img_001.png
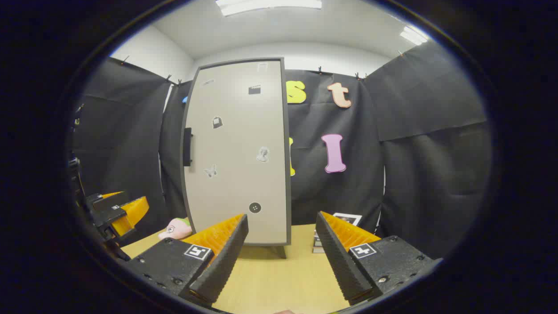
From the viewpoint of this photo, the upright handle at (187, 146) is 43.5cm away.
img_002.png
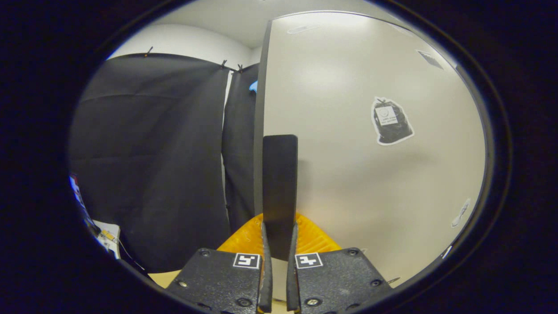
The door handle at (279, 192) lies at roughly 9.9cm from the camera.
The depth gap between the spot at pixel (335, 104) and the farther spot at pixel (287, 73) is 2.0cm.
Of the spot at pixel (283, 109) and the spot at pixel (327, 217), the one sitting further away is the spot at pixel (283, 109).
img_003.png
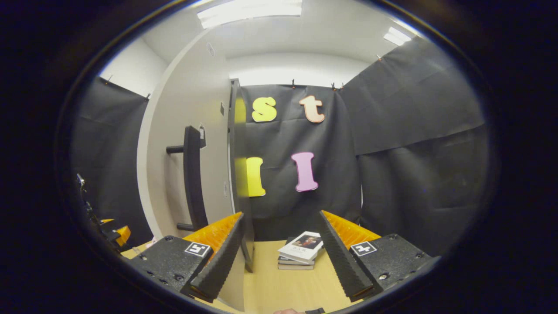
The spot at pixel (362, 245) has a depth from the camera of 5.6cm.
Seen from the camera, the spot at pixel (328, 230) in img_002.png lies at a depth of 10.5cm.
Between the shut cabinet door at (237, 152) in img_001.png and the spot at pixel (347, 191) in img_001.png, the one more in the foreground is the shut cabinet door at (237, 152) in img_001.png.
